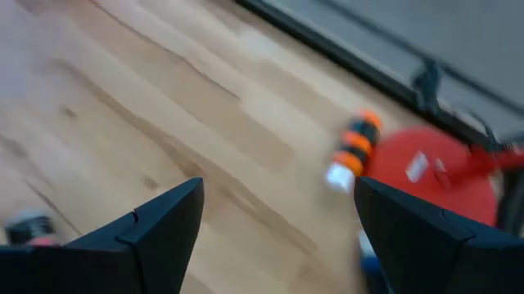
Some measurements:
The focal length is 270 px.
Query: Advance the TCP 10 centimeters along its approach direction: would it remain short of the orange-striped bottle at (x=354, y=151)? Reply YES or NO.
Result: YES.
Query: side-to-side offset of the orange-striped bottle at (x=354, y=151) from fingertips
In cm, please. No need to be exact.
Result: 9 centimeters right.
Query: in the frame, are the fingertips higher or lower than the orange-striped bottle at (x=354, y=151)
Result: Lower.
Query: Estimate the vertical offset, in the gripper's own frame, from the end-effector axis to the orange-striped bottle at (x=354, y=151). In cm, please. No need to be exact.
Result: 5 centimeters down.
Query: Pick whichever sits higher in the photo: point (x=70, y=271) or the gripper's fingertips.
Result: The gripper's fingertips.
